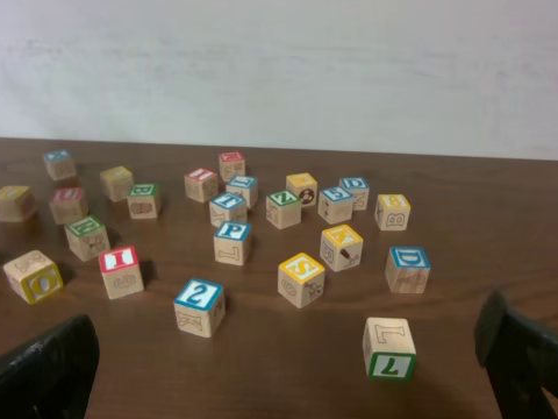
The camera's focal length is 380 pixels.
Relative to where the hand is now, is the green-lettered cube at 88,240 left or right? left
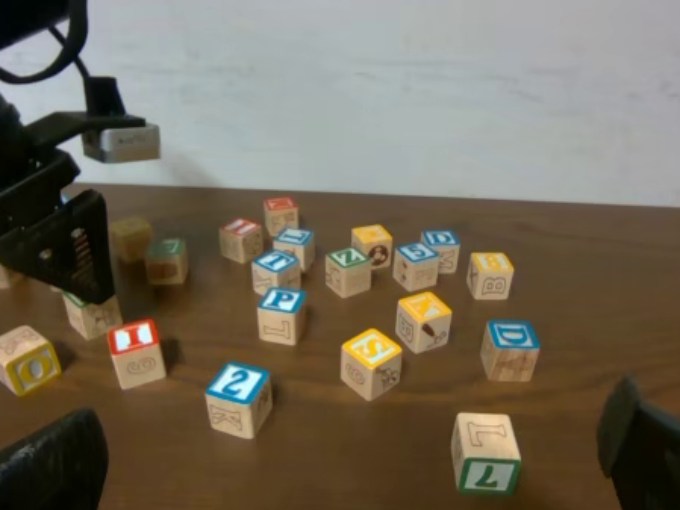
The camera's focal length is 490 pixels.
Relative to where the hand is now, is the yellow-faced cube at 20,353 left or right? left
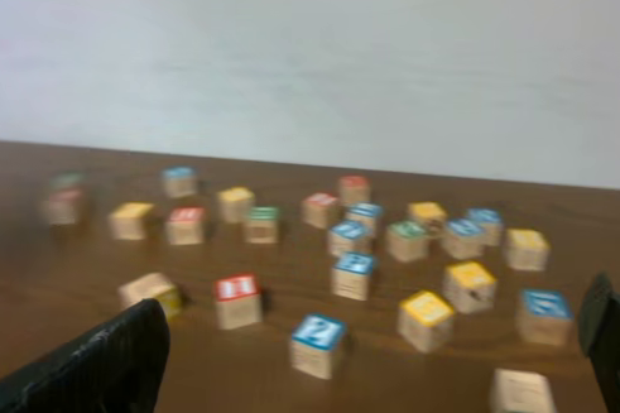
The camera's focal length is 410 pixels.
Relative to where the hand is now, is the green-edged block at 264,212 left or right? left
